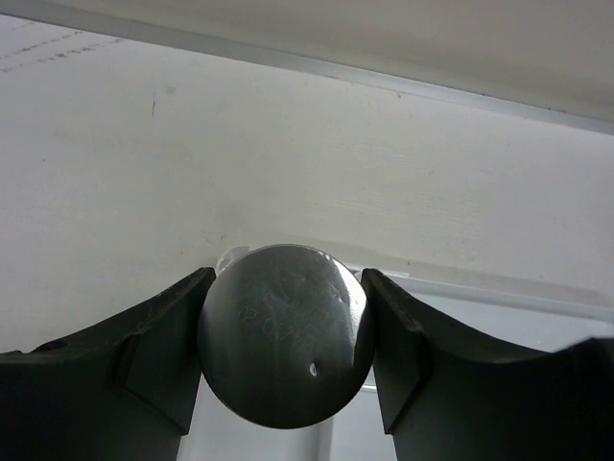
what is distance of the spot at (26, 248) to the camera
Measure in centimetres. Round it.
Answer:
Looks like 28 cm.
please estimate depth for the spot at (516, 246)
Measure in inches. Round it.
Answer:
Close to 13 in.
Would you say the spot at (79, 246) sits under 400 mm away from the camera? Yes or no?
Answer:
Yes
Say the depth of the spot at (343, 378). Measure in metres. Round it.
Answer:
Looks like 0.11 m.
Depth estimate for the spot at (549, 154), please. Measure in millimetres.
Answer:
It's about 369 mm away.
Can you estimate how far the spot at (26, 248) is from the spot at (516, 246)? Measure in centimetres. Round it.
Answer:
I'd say 41 cm.
